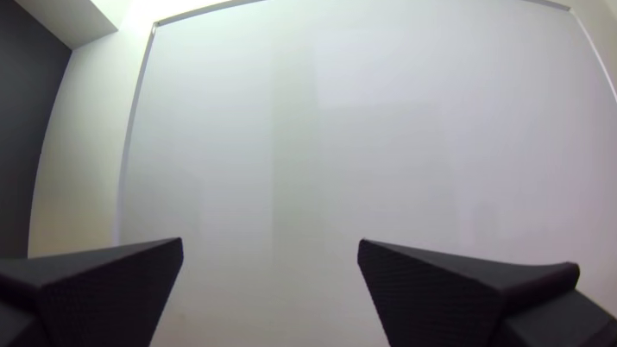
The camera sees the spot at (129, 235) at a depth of 73.5 cm.
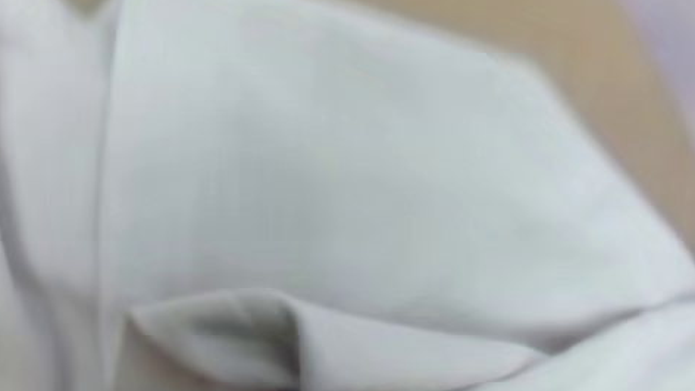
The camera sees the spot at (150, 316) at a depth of 14.6 cm.
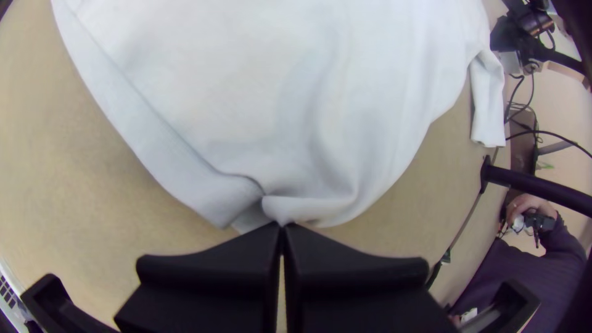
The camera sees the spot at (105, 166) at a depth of 9.7 cm.
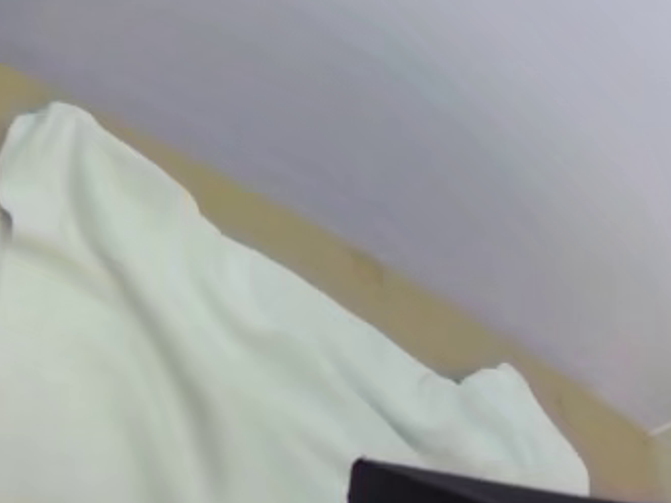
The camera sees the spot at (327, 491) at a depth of 40.9 cm.
